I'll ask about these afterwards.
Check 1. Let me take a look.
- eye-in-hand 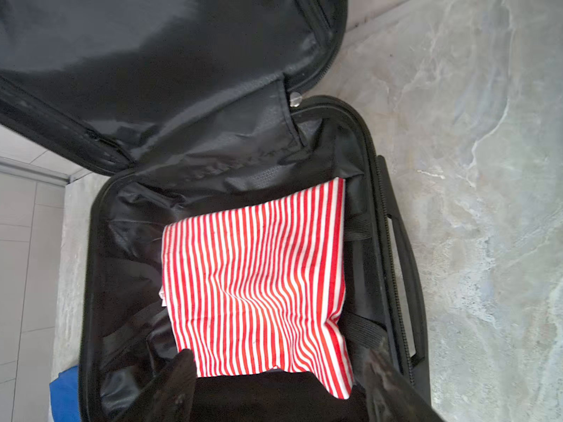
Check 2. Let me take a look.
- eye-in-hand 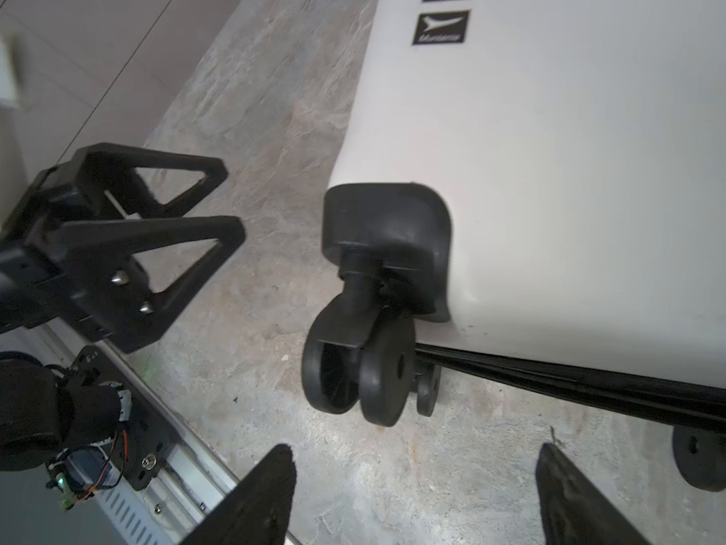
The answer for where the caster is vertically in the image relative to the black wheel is down.
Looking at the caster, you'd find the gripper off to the left in this shot.
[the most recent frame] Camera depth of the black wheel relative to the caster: closer.
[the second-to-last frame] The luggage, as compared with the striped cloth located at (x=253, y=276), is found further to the left in the image.
